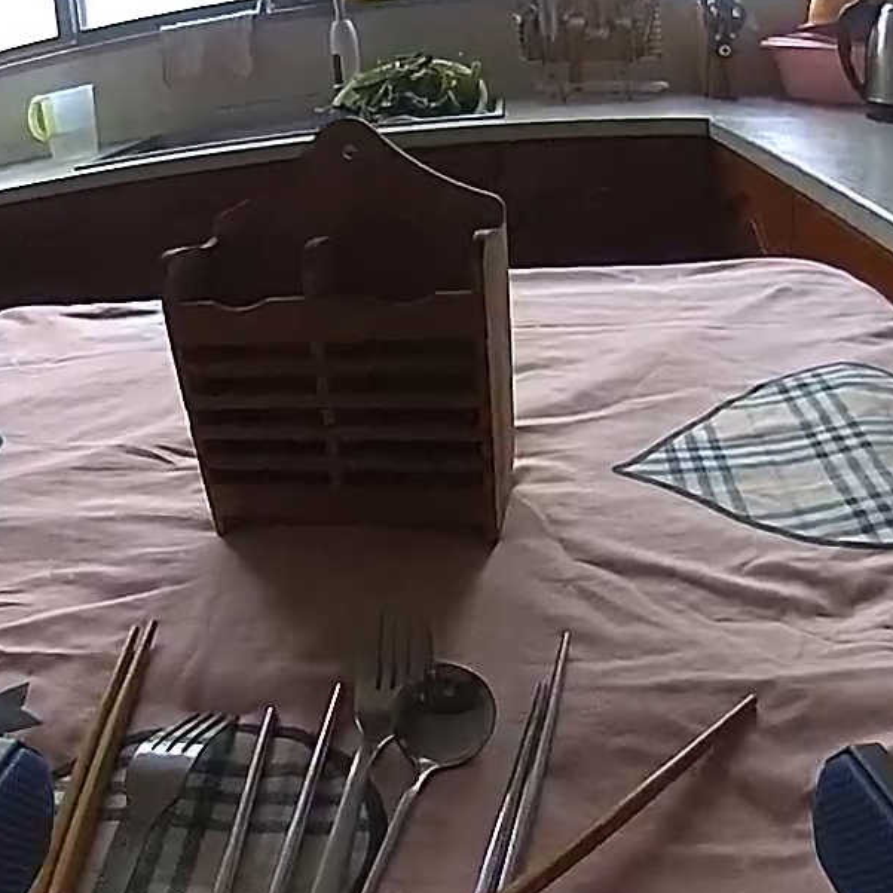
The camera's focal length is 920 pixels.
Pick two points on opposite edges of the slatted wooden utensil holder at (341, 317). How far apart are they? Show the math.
True span ≈ 19.1 cm
Opposite edges: (338, 121), (338, 522)
Span in the image = 522 - 121 = 401 px
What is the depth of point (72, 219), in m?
1.562
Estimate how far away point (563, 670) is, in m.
0.326
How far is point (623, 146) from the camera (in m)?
1.432
